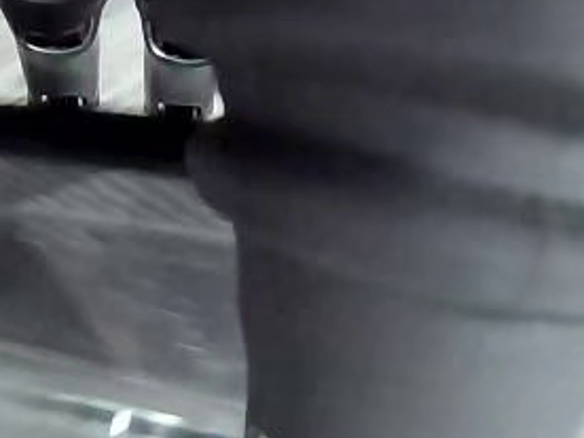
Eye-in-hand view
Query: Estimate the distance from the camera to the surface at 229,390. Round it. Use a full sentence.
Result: In this image, the depth of the surface at 229,390 is roughly 0.09 metres.
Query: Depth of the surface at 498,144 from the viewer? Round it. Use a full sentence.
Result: From where the picture was taken, the surface at 498,144 is about 0.05 metres away.
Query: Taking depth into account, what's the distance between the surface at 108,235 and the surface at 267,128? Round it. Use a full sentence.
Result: The 3D distance between the surface at 108,235 and the surface at 267,128 comes to 0.07 metres.
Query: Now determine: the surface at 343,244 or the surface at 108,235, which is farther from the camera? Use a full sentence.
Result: Comparing the surface at 343,244 with the surface at 108,235, the object at greater depth is the surface at 108,235.
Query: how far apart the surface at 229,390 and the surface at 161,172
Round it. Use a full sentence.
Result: Measured point to point, the surface at 229,390 and the surface at 161,172 are 0.05 metres apart.
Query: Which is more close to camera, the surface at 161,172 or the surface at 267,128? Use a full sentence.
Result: Checking the surface at 161,172 against the surface at 267,128, the one with less depth is the surface at 267,128.
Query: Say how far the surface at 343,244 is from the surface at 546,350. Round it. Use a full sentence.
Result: The distance separating the surface at 343,244 and the surface at 546,350 is roughly 0.02 metres.
